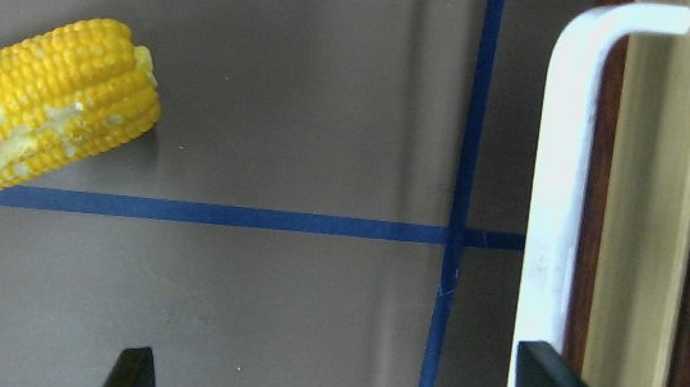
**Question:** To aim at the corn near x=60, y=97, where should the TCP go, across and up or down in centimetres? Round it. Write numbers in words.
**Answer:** left ten centimetres, up seven centimetres

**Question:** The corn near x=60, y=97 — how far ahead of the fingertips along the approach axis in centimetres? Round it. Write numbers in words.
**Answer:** seven centimetres

